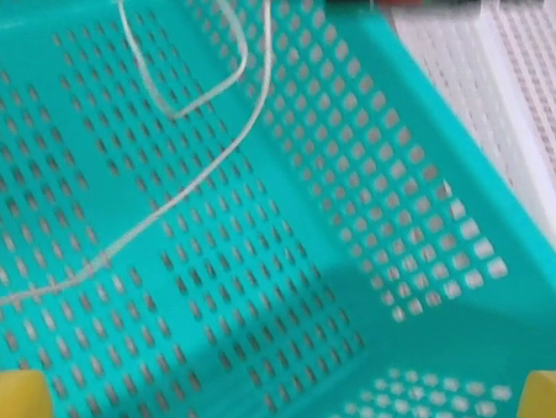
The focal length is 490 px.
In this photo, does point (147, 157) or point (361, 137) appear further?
point (147, 157)

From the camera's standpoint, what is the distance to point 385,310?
0.894ft

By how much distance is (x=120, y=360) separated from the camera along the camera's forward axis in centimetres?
23.2

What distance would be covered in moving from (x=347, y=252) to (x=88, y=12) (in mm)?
217

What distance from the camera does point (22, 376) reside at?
0.282 ft

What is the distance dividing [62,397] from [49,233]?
0.263 feet

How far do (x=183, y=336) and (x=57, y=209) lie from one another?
93mm

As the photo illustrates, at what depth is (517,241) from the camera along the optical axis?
0.205 m

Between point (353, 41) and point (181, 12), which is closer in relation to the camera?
point (353, 41)

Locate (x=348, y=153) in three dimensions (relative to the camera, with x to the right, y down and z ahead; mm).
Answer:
(37, -29, 257)

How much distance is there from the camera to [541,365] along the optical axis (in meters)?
0.192

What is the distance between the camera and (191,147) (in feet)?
0.943

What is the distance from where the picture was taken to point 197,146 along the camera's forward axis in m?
0.289

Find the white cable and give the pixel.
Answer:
(163, 209)

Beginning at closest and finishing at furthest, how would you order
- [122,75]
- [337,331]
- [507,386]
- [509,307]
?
[507,386], [509,307], [337,331], [122,75]

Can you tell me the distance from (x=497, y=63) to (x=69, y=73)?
9.25 inches

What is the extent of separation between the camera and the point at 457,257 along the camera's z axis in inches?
8.98

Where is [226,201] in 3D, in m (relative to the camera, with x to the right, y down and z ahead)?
(-0.030, -0.004, 0.281)
